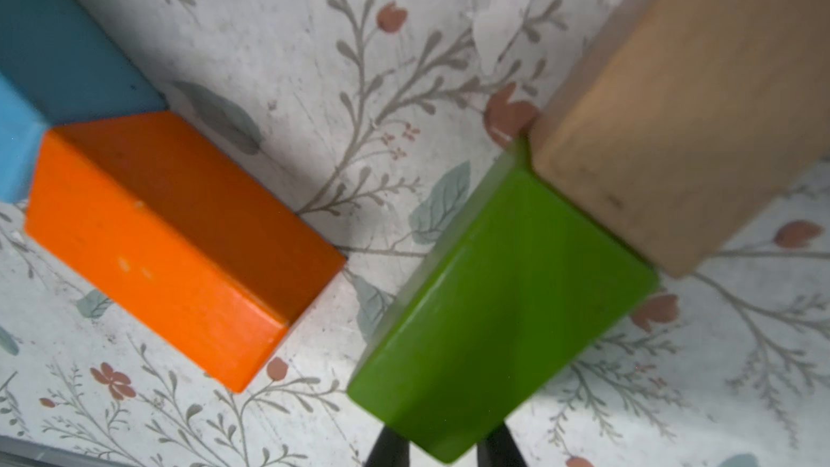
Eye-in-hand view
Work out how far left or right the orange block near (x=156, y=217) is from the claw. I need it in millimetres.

left by 59

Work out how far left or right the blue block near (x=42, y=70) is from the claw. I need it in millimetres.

left by 84

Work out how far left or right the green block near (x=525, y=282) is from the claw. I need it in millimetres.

right by 13

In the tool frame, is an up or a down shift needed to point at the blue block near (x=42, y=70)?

up

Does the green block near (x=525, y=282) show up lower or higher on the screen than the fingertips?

higher

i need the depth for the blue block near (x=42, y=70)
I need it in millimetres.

73

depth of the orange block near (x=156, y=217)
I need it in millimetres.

72

